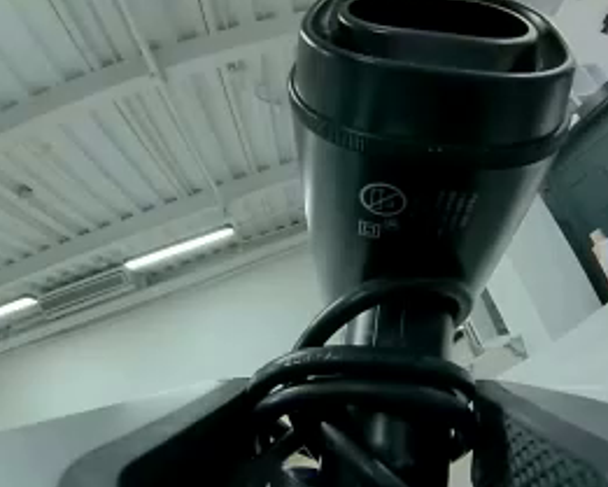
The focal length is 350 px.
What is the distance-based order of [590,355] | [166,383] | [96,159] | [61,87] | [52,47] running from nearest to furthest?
[590,355] → [52,47] → [61,87] → [96,159] → [166,383]

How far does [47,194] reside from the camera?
105.53 inches

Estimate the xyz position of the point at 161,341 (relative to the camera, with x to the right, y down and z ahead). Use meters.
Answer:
(-1.829, 1.260, 4.448)

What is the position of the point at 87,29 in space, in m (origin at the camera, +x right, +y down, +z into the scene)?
(-1.215, -1.108, 1.591)

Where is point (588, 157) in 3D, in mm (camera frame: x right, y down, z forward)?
(870, -252, 847)

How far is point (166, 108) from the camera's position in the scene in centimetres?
234.7

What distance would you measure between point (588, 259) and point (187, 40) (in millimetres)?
2303

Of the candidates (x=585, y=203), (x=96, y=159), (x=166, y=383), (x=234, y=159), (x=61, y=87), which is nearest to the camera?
(x=585, y=203)

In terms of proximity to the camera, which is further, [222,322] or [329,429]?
[222,322]

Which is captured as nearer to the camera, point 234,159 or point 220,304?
point 234,159

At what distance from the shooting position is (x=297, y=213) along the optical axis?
4.661m

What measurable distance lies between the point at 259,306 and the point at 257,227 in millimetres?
1019

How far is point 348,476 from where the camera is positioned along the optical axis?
9.3cm

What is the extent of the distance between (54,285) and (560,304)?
4861 millimetres

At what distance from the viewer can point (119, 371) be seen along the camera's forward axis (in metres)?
4.306

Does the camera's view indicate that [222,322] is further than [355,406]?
Yes

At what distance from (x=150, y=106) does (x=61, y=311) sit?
10.501ft

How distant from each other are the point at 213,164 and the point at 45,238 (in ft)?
6.230

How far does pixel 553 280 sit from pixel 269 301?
391.9 centimetres

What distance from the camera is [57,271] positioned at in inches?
140.84

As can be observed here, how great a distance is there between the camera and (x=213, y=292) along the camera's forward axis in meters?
4.682

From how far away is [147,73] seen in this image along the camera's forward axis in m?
1.851

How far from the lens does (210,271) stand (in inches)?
183.24
